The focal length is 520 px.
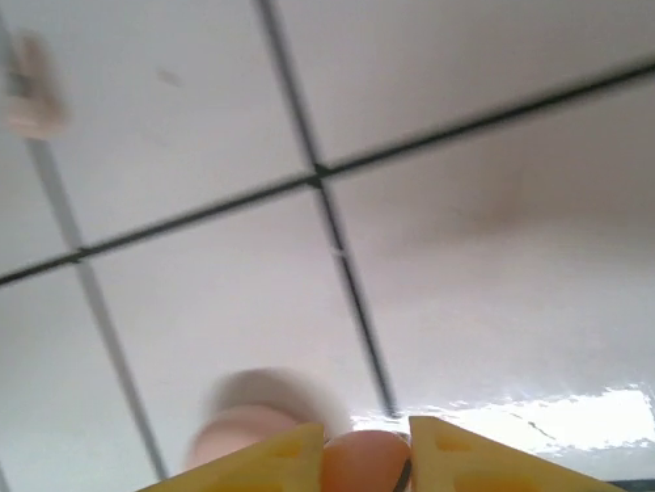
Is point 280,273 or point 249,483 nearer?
point 249,483

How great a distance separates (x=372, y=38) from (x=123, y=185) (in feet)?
0.311

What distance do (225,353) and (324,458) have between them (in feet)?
0.318

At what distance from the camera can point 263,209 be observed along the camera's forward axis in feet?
0.504

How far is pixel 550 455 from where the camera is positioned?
0.134 m

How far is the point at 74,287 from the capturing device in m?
0.193

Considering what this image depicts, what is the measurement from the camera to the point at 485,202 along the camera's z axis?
12.8 cm

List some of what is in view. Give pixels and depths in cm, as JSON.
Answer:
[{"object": "tiled floor", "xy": [486, 135], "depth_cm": 12.4}, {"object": "held earbud", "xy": [358, 490], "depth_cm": 7.4}]

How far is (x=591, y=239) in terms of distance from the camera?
0.392 feet

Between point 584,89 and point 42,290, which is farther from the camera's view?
point 42,290

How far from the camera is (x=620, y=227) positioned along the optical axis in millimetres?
116

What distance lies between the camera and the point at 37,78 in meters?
0.178

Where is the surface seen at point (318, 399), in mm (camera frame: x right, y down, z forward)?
(-3, 48, 160)

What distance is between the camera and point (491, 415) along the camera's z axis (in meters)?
0.138

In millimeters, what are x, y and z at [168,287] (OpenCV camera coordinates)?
(-53, 14, 175)

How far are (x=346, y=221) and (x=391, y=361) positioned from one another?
0.042m

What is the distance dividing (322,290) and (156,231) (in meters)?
0.061

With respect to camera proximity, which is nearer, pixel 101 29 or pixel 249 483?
pixel 249 483
